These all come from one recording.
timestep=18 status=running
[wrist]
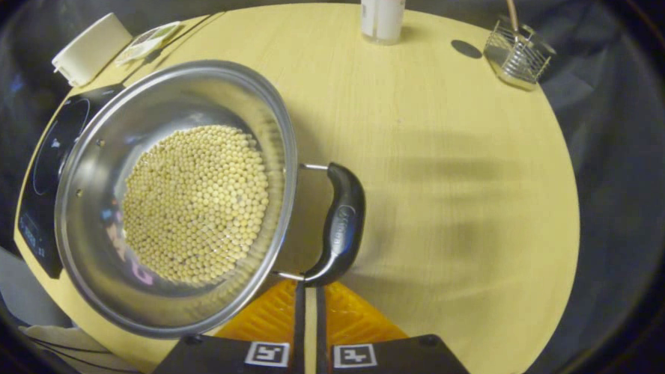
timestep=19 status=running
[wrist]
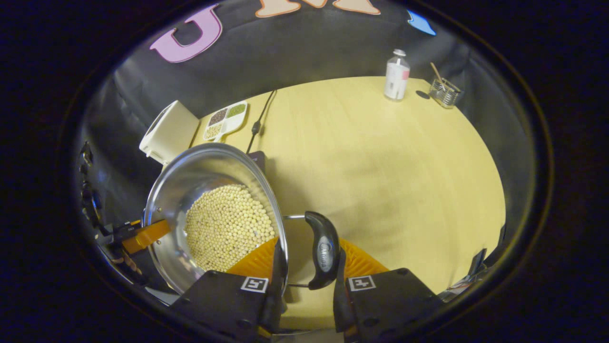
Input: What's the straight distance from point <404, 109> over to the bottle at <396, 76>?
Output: around 4.3 inches
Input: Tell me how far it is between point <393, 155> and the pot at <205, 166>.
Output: around 13.6 inches
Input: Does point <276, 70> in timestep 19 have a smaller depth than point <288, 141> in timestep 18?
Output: no
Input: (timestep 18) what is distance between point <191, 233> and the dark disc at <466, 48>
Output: around 19.1 inches
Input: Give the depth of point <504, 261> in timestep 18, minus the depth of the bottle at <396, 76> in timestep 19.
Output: -3.1 inches
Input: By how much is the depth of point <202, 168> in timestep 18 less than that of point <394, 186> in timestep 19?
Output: 1.8 inches
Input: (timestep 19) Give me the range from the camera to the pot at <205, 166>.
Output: around 7.7 inches
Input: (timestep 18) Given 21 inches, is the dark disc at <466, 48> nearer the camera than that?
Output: yes
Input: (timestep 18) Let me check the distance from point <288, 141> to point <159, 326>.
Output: around 6.9 inches
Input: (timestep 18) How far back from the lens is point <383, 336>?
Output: around 3.2 inches
